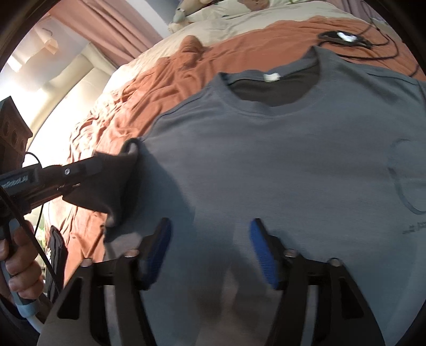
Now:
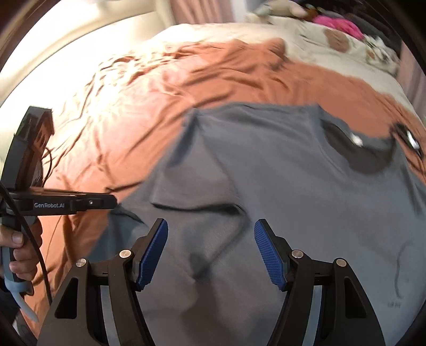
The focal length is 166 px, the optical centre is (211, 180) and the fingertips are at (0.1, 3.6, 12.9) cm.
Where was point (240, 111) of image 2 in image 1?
[162, 121]
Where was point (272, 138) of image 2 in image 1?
[191, 127]
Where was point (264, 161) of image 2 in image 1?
[189, 150]
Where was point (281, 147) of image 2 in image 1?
[199, 130]
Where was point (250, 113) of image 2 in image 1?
[168, 118]
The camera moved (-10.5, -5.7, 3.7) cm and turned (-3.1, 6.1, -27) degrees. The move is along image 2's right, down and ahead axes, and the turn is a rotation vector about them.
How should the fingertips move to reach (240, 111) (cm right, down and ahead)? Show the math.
Same point in image 1: (162, 121)
Lens distortion: small
Without the rotation = (162, 121) rotated by (3.1, -6.1, 27) degrees = (178, 88)
Parallax in x = 178 − 240 = -62 px
Pixels from centre = 178 − 211 = -33 px
Depth = (focal length × move right − pixels from centre × move ahead) / parallax = (166 × (-10.5) − (-33) × 3.7) / (-62) = (-1743 − (-122.1)) / (-62) = -1620.9 / (-62) = 26.1 cm
Right of the camera ≈ 4.9 cm
Down from the camera ≈ -11.6 cm
Offset = (right, down, depth) − fingertips = (4.9, -11.6, 26.1) − (0.1, 3.6, 12.9) = (4.8, -15.2, 13.2) cm
Between the fingers? no
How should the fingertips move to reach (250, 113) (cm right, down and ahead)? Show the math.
Same point in image 1: (168, 118)
Lens distortion: small
Without the rotation = (168, 118) rotated by (3.1, -6.1, 27) degrees = (185, 88)
Parallax in x = 185 − 250 = -65 px
Pixels from centre = 185 − 211 = -26 px
Depth = (focal length × move right − pixels from centre × move ahead) / parallax = (166 × (-10.5) − (-26) × 3.7) / (-65) = (-1743 − (-96.2)) / (-65) = -1646.8 / (-65) = 25.3 cm
Right of the camera ≈ 6.5 cm
Down from the camera ≈ -11.0 cm
Offset = (right, down, depth) − fingertips = (6.5, -11.0, 25.3) − (0.1, 3.6, 12.9) = (6.4, -14.6, 12.4) cm
Between the fingers? no
